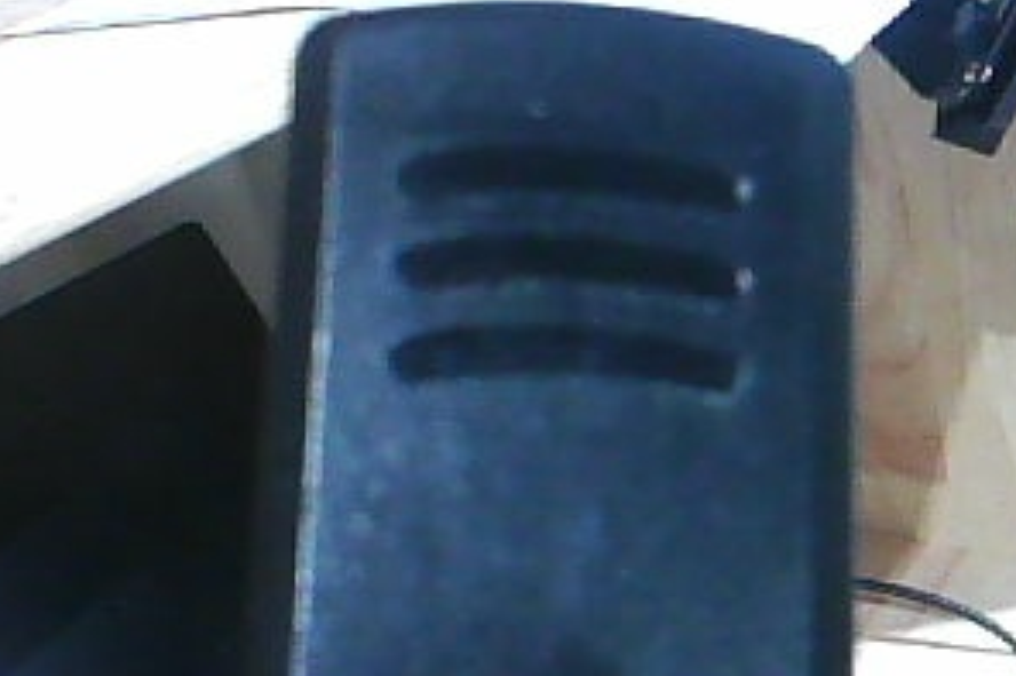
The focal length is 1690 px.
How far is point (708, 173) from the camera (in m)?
0.092
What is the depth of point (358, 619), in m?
0.084
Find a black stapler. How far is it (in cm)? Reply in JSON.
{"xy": [550, 427], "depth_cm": 8.8}
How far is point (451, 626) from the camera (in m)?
0.084
